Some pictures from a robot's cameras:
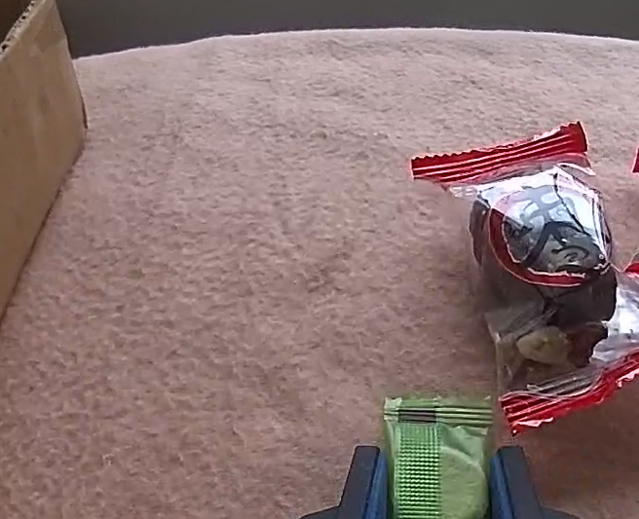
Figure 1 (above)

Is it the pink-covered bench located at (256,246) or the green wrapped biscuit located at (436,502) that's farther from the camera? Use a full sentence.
Of the pink-covered bench located at (256,246) and the green wrapped biscuit located at (436,502), the camera is farther from the pink-covered bench.

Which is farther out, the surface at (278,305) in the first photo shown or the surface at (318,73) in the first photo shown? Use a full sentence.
Between the surface at (318,73) in the first photo shown and the surface at (278,305) in the first photo shown, the one that lies farther from the camera is the surface at (318,73) in the first photo shown.

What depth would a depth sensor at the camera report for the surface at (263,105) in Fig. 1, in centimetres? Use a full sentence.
The camera sees the surface at (263,105) in Fig. 1 at a depth of 21cm.

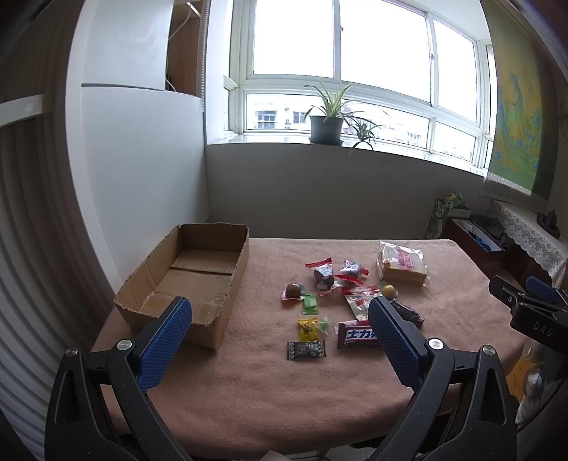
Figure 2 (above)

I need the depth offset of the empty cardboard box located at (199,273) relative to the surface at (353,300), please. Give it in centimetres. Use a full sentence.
The empty cardboard box located at (199,273) is farther from the camera than the surface at (353,300) by 6cm.

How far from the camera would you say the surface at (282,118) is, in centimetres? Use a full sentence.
Seen from the camera, the surface at (282,118) lies at a depth of 141cm.

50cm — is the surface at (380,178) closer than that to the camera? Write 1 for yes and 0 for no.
0

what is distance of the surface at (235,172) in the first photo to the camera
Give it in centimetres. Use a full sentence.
The camera's distance to the surface at (235,172) in the first photo comes out to 19cm.

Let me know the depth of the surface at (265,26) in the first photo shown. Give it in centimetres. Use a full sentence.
The camera is separated from the surface at (265,26) in the first photo shown by 67cm.

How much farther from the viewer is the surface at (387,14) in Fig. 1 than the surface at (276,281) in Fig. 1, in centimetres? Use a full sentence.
Along the optical axis, the surface at (387,14) in Fig. 1 is offset behind the surface at (276,281) in Fig. 1 by 50cm.

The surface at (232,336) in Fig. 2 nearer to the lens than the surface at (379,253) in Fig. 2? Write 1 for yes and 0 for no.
1

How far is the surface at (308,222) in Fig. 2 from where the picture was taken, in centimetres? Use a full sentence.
The camera's distance to the surface at (308,222) in Fig. 2 comes out to 94cm.

